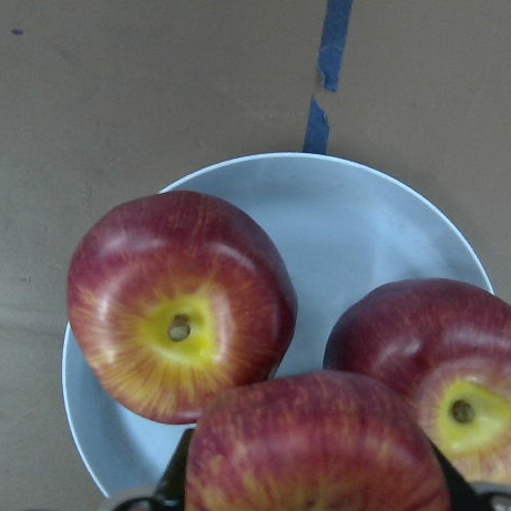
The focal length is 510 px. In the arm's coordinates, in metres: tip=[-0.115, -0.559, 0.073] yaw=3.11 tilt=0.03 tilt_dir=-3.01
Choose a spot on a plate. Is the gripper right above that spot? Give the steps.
Plate: pixel (351, 230)
Where the gripper would land: (286, 382)
Error right in the picture ≈ 0.028 m
Error up in the picture ≈ 0.069 m
Picture right, in the arm's axes = (cos(yaw), sin(yaw)) = (cos(3.11), sin(3.11)) = (-1.000, 0.032)
Picture up, in the arm's axes = (-sin(yaw), cos(yaw)) = (-0.032, -1.000)
Move = error right * picture right + error up * picture up = 0.028 * (-1.000, 0.032) + 0.069 * (-0.032, -1.000) = (-0.030, -0.068) m
Target = tip + move = (-0.115, -0.559) + (-0.030, -0.068) = (-0.145, -0.627) m
Distance to move = sqrt((-0.030)^2 + (-0.068)^2) = 0.074 m
Lined up (within 0.02 m)? 0.074 >= 0.02, so no
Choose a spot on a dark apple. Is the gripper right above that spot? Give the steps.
Dark apple: pixel (322, 451)
Where the gripper would land: (286, 382)
Error right in the picture ≈ -0.001 m
Error up in the picture ≈ 0.025 m (measured in the arm's xy plane; from this camera angle, the point appears below the landing spot)
Picture right, in the arm's axes = (cos(yaw), sin(yaw)) = (cos(3.11), sin(3.11)) = (-1.000, 0.032)
Picture up, in the arm's axes = (-sin(yaw), cos(yaw)) = (-0.032, -1.000)
Move = error right * picture right + error up * picture up = -0.001 * (-1.000, 0.032) + 0.025 * (-0.032, -1.000) = (0.000, -0.025) m
Target = tip + move = (-0.115, -0.559) + (0.000, -0.025) = (-0.115, -0.584) m
Distance to move = sqrt(0.000^2 + (-0.025)^2) = 0.025 m
Lined up (within 0.02 m)? 0.025 >= 0.02, so no
